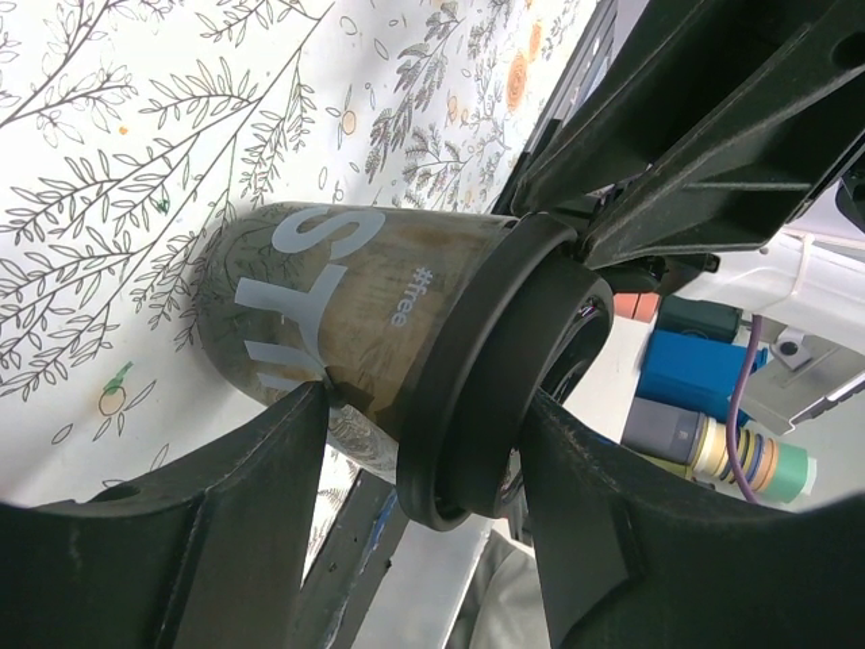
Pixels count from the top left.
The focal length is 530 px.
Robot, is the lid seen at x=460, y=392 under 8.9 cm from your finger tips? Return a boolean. True
